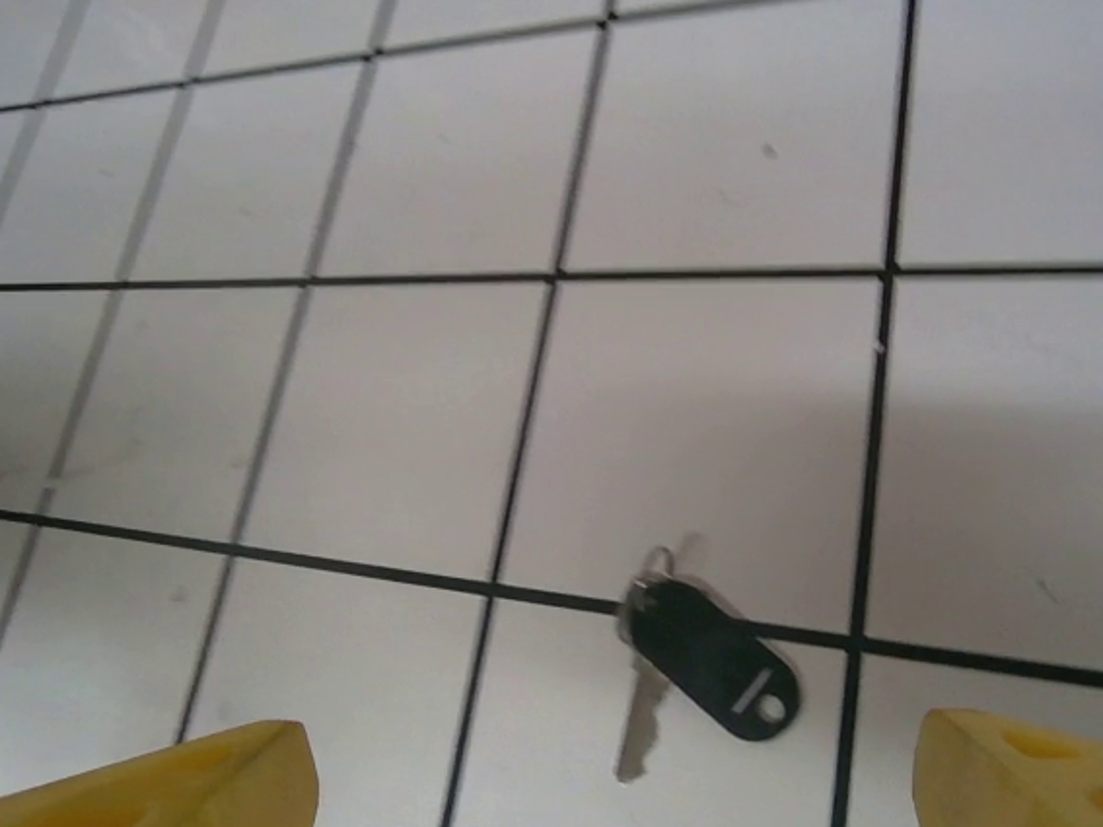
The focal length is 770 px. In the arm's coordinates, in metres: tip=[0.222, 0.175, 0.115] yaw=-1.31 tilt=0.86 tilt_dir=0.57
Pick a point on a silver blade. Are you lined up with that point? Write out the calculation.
Silver blade: at (640, 734)
Going straight down, the gripper lands at: (755, 752)
Gap right in the picture ≈ -0.029 m
Gap up in the picture ≈ 0.005 m
Picture right, in the arm's axes = (cos(yaw), sin(yaw)) = (cos(-1.31), sin(-1.31)) = (0.258, -0.966)
Picture up, in the arm's axes = (-sin(yaw), cos(yaw)) = (0.966, 0.258)
Move = gap right × picture right + gap up × picture up = -0.029 × (0.258, -0.966) + 0.005 × (0.966, 0.258) = (-0.003, 0.029) m
Target = tip + move = (0.222, 0.175) + (-0.003, 0.029) = (0.219, 0.204) m
Length of the move = √((-0.003)² + 0.029²) = 0.029 m
Lined up (within 0.02 m)? 0.029 ≥ 0.02, so no
